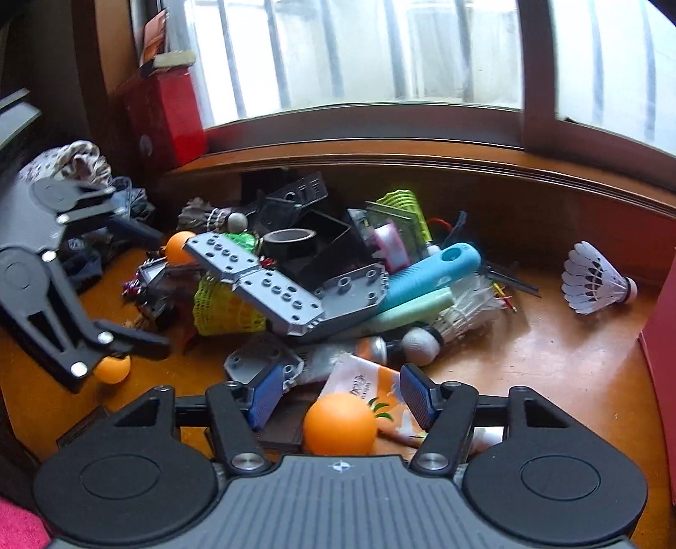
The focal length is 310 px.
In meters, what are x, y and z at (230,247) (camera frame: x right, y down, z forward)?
(-0.095, -0.040, 0.252)

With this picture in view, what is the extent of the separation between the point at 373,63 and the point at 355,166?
0.296 m

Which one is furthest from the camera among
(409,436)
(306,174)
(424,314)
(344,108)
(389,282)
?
(344,108)

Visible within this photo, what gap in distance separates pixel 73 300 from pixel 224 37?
0.678 m

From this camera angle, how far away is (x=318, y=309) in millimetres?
227

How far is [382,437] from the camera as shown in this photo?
0.576ft

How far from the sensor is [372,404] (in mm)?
185

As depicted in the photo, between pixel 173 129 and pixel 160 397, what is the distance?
1.830 ft

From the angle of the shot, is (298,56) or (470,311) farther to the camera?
(298,56)

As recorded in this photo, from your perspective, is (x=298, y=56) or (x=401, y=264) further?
(x=298, y=56)

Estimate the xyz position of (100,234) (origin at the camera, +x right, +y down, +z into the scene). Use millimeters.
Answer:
(-394, -98, 393)

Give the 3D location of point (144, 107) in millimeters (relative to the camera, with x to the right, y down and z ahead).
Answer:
(-369, -350, 421)

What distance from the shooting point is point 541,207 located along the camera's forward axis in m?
0.266

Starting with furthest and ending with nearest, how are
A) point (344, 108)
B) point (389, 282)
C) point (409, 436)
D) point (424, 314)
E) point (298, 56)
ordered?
point (298, 56)
point (344, 108)
point (389, 282)
point (424, 314)
point (409, 436)

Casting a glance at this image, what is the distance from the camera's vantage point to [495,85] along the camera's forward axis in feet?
1.274

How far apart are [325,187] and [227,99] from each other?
47.8 cm

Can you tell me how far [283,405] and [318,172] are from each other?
258 mm

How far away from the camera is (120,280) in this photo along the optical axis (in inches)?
15.08

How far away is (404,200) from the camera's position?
0.293 metres

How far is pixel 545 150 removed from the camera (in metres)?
0.307

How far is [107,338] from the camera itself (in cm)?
14.2

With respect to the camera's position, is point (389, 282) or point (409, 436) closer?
point (409, 436)

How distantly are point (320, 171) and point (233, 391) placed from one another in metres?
0.305
